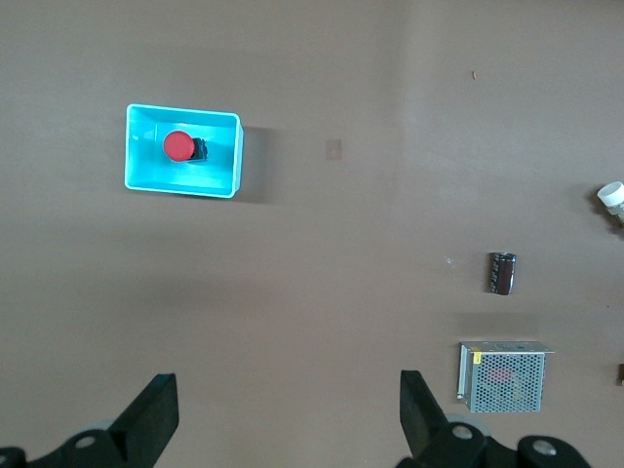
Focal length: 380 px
How much is the width of the red button at x=178, y=145 in millimetres? A rough figure will do. Number only.
39

